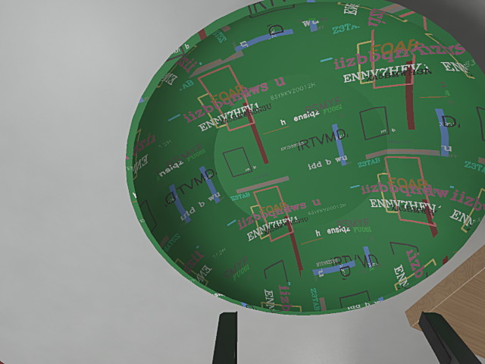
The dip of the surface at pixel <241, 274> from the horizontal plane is 51 deg.
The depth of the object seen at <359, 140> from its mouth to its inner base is 4.8 cm.
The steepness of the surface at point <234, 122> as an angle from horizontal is 0 deg.
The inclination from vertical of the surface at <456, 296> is 89 deg.
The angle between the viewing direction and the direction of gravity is 31 deg.
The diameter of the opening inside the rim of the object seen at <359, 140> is 21.4 cm.
